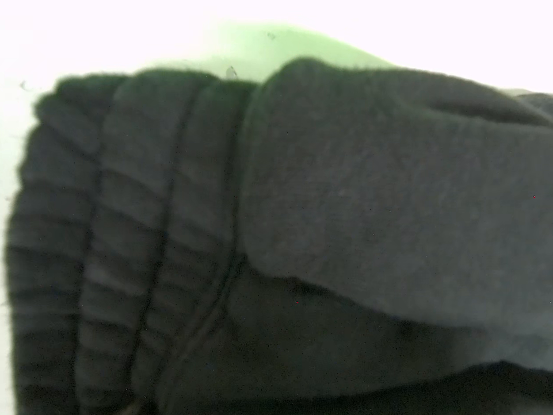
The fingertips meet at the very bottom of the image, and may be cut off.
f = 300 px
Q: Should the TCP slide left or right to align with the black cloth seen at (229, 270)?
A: left
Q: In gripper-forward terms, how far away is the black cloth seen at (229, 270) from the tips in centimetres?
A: ~1.2 centimeters
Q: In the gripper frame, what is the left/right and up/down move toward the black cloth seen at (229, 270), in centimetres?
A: 2.0 centimeters left and 3.9 centimeters up
